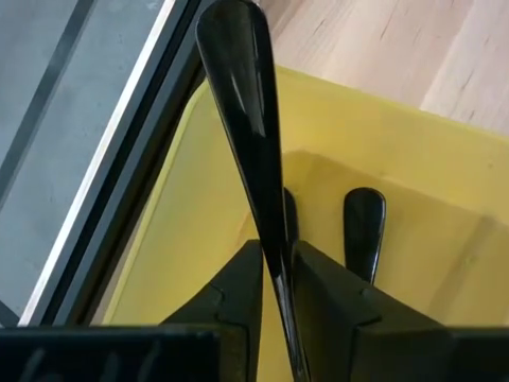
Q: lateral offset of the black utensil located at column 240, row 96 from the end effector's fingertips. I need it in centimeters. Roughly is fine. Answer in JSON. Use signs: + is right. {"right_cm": -1}
